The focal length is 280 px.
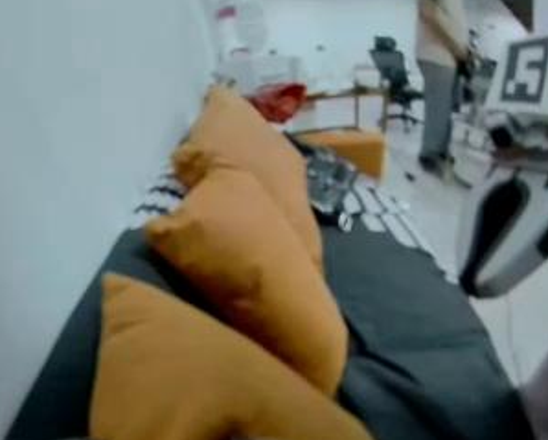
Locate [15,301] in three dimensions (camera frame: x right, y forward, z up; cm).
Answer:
(-17.0, 12.6, -4.5)

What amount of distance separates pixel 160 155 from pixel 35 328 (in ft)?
1.420

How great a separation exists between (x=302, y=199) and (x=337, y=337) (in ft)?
1.000

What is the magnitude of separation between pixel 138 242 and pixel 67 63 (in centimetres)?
21.4

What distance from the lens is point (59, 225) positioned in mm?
193

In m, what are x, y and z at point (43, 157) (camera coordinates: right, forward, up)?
(-0.182, 0.184, 0.067)

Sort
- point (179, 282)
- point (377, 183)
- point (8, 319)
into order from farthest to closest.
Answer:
point (377, 183) > point (179, 282) > point (8, 319)

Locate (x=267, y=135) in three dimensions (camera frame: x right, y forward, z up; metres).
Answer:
(-0.009, 0.665, 0.191)

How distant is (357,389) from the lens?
15.57 inches

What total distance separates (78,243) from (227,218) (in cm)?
15.5

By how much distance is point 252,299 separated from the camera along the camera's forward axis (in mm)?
301

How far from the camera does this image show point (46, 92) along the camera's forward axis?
199mm

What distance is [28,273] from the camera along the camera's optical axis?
145 mm

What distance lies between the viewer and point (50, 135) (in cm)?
19.8

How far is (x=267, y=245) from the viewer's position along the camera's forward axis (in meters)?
0.319

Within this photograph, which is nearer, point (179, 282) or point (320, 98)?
point (179, 282)

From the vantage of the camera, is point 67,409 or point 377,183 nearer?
point 67,409

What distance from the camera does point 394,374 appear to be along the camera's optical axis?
422 mm

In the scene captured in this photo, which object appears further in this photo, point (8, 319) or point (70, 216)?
point (70, 216)

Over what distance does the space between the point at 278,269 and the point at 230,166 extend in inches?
6.02

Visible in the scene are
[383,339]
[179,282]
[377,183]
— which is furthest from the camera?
[377,183]

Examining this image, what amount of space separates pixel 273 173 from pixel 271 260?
0.254 metres

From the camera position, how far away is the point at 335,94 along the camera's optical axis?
1161 millimetres
